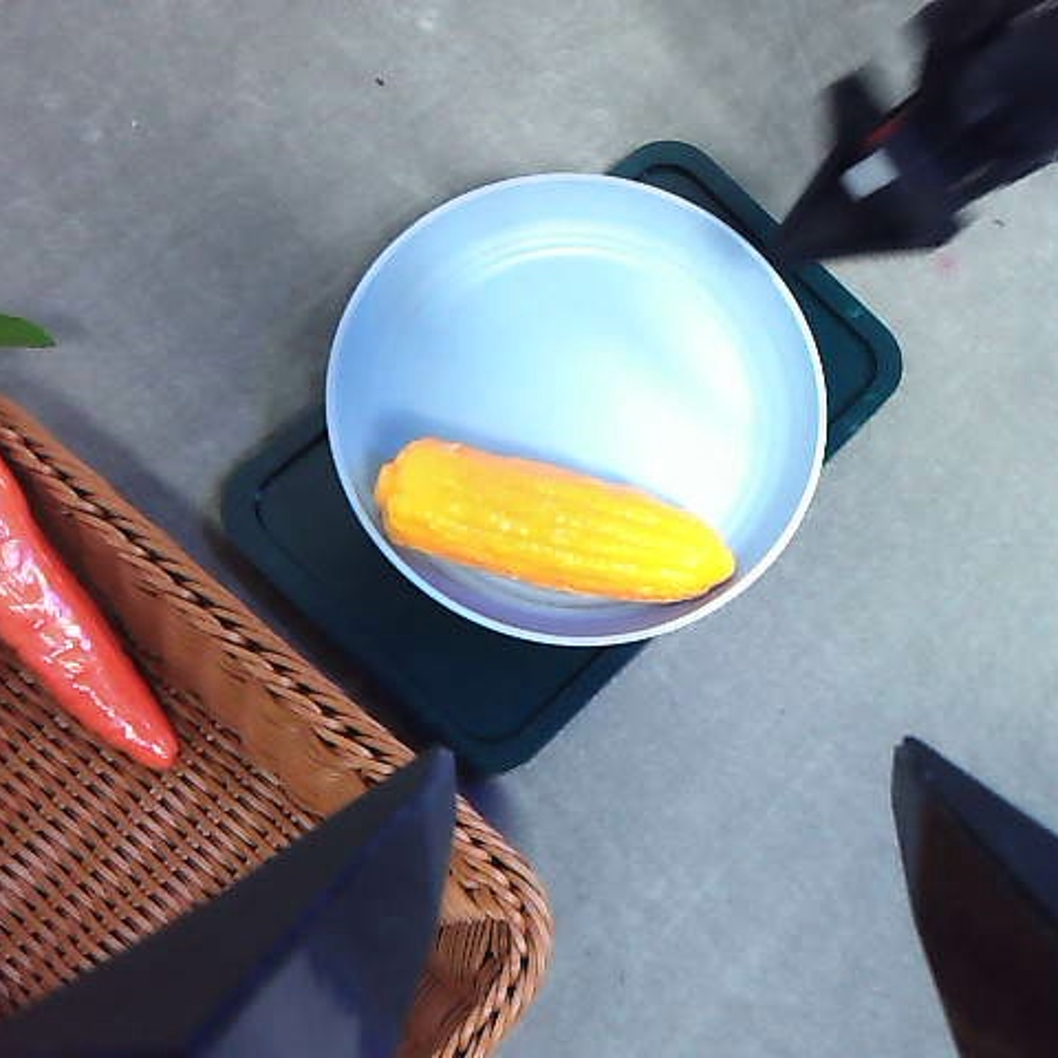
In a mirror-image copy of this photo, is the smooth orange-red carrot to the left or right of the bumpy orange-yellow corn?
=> right
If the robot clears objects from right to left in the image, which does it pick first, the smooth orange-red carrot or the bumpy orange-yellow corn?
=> the bumpy orange-yellow corn
